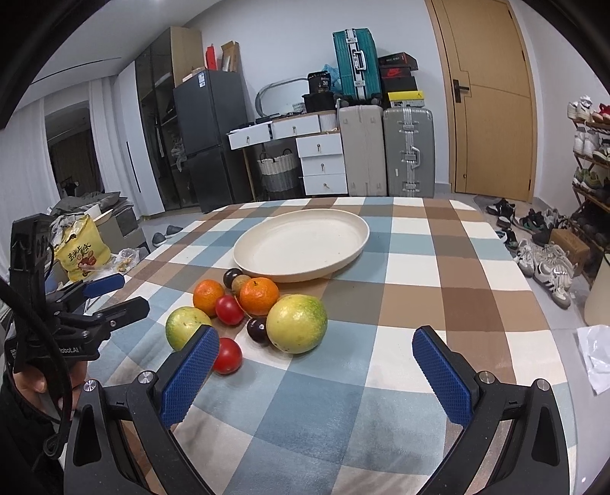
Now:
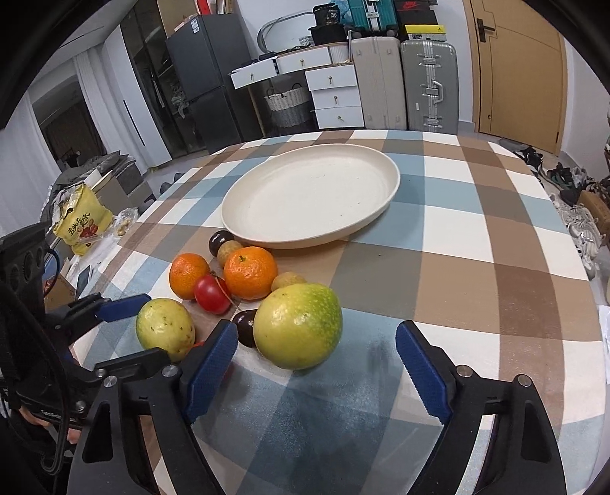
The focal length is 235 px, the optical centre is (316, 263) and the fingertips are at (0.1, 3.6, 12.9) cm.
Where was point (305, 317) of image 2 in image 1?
[303, 309]
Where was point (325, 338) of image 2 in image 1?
[316, 324]
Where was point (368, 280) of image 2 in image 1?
[345, 302]
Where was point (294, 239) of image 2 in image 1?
[292, 273]
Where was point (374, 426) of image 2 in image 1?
[354, 393]
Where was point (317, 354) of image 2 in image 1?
[311, 336]
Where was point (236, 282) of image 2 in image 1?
[250, 299]
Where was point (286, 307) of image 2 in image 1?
[290, 304]
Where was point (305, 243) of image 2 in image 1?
[300, 277]
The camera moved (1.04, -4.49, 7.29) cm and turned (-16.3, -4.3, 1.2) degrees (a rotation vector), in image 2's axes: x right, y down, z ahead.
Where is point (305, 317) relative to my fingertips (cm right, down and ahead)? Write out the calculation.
Match in image 1: (303, 309)
Lens distortion: small
With the camera's turn undone = (303, 309) rotated by (16.3, 4.3, -1.2) degrees = (321, 242)
Disparity in y = 242 − 317 = -75 px
Pixels from centre = 242 − 263 = -21 px
Depth = (focal length × move down − pixels from centre × move ahead) ÷ disparity = (235 × (-4.49) − (-21) × 7.29) ÷ (-75) = (-1055.15 − (-153.09)) ÷ (-75) = -902.06 ÷ (-75) = 12.0 cm
Right of the camera = (x − centre x) × depth ÷ focal length = (305 − 316) × 12.0 ÷ 235 = -0.6 cm
Down from the camera = (y − centre y) × depth ÷ focal length = (317 − 263) × 12.0 ÷ 235 = 2.8 cm
From the fingertips = (right, down, depth) − fingertips = (-0.6, 2.8, 12.0) − (0.1, 3.6, 12.9) = (-0.7, -0.8, -0.9) cm
Between the fingers? maybe
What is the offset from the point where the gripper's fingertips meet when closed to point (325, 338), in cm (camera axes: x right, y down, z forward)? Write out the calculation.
Match in image 1: (316, 324)
Lens distortion: small
With the camera's turn undone = (316, 324) rotated by (16.3, 4.3, -1.2) degrees = (334, 256)
Disparity in y = 256 − 338 = -82 px
Pixels from centre = 256 − 263 = -7 px
Depth = (focal length × move down − pixels from centre × move ahead) ÷ disparity = (235 × (-4.49) − (-7) × 7.29) ÷ (-82) = (-1055.15 − (-51.03)) ÷ (-82) = -1004.12 ÷ (-82) = 12.2 cm
Right of the camera ≈ 0.5 cm
Down from the camera ≈ 4.1 cm
From the fingertips = (right, down, depth) − fingertips = (0.5, 4.1, 12.2) − (0.1, 3.6, 12.9) = (0.4, 0.5, -0.7) cm
Between the fingers? yes
